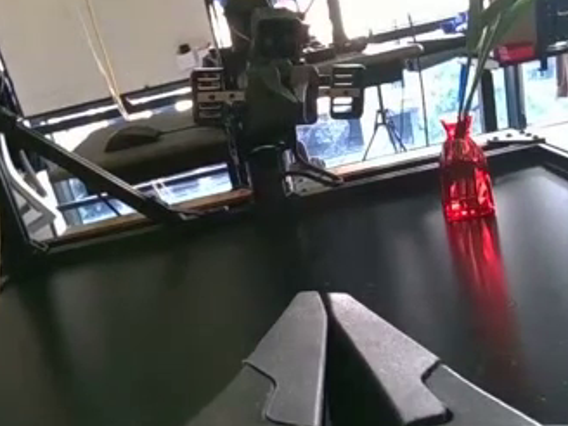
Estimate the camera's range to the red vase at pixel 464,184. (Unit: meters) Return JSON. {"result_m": 0.614}
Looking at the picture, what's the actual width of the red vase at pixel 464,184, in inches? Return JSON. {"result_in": 1.9}
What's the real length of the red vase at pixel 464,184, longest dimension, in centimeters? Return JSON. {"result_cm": 10.5}
